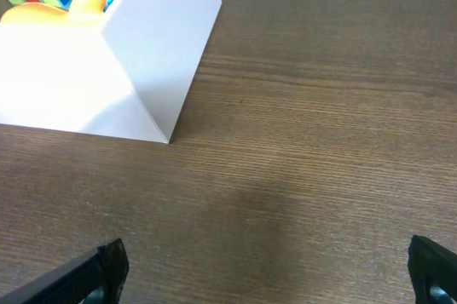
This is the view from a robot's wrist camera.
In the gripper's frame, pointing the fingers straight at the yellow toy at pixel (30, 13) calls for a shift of 17.9 cm left and 8.1 cm up.
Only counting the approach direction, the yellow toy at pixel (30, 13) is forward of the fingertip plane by 16.5 cm.
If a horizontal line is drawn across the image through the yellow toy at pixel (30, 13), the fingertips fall below it.
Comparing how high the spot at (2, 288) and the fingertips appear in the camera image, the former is lower.
